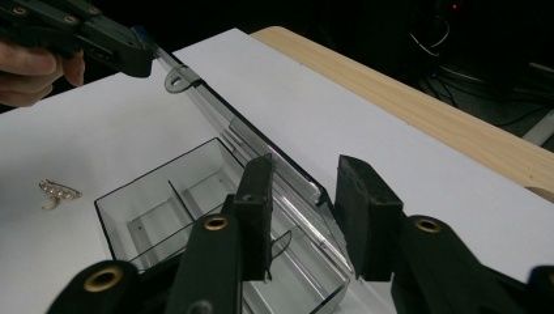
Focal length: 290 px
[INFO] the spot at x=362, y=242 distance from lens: 7.6 centimeters
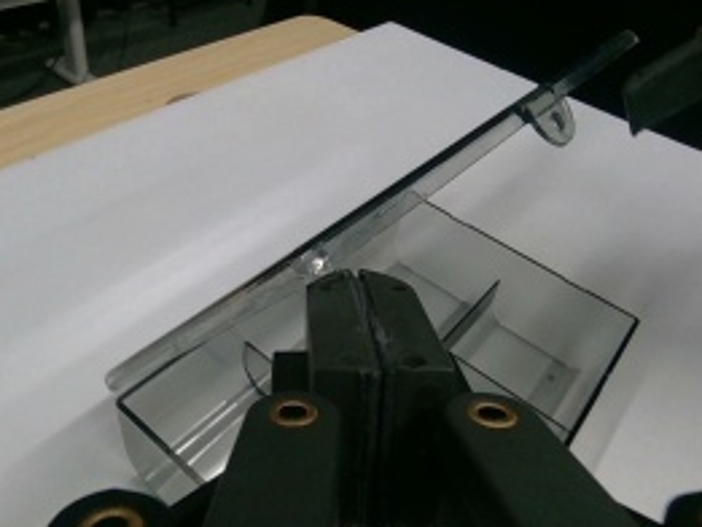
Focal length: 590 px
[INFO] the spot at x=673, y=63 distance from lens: 25.4 centimeters
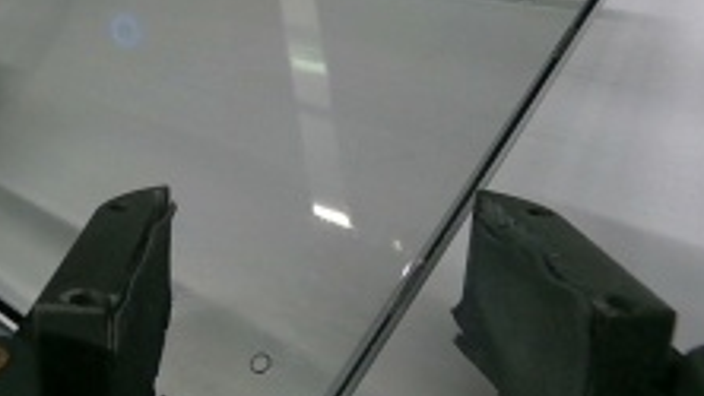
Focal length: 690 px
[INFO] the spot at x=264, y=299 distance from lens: 13.4 centimeters
